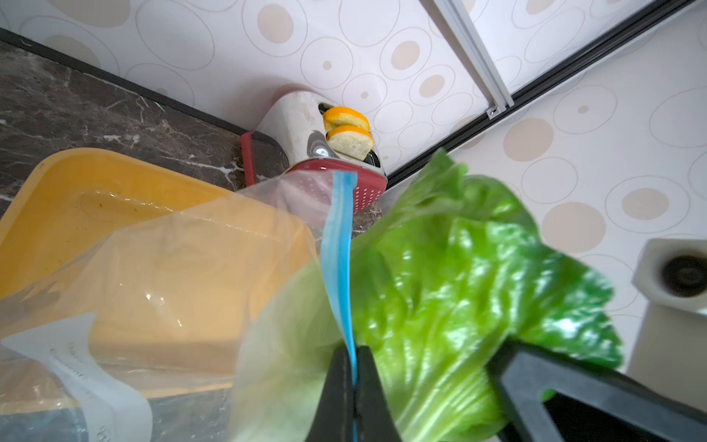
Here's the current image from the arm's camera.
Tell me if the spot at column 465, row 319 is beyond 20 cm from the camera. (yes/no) No
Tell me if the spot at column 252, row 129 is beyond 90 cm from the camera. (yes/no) No
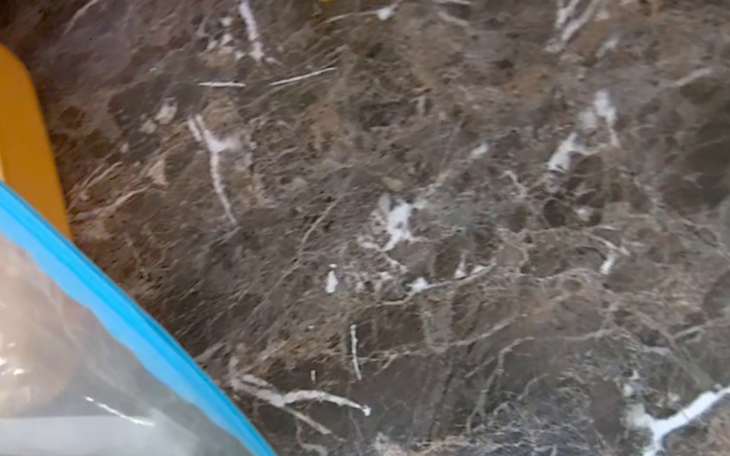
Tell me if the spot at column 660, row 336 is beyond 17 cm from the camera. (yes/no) Yes
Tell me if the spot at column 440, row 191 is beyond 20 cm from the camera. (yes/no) Yes
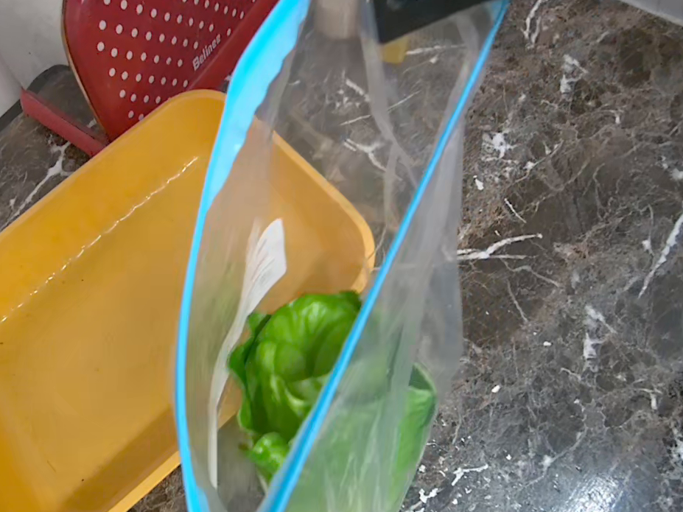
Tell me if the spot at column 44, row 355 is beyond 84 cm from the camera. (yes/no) No
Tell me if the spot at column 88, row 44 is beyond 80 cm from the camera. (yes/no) No
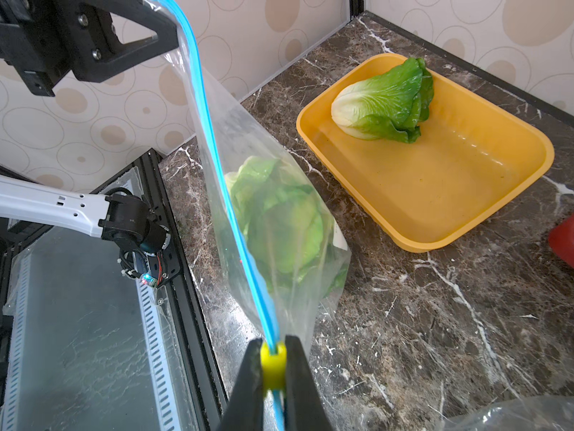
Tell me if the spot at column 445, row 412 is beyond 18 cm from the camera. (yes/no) Yes
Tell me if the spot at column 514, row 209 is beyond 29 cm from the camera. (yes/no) Yes
